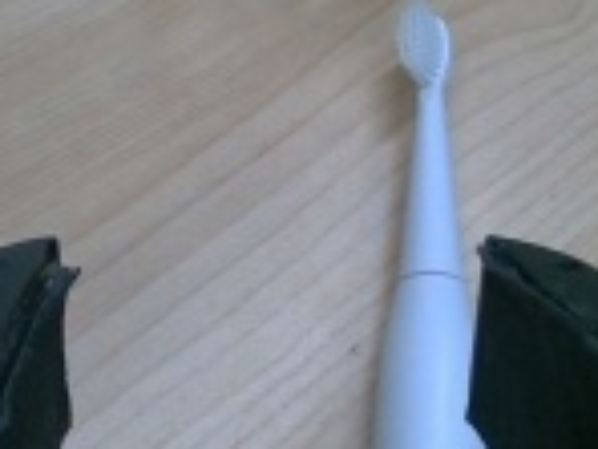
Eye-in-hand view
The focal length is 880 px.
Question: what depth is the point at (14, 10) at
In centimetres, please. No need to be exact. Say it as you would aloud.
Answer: twenty-five centimetres

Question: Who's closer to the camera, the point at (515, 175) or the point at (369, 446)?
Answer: the point at (369, 446)

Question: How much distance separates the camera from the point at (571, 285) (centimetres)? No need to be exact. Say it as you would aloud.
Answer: nine centimetres

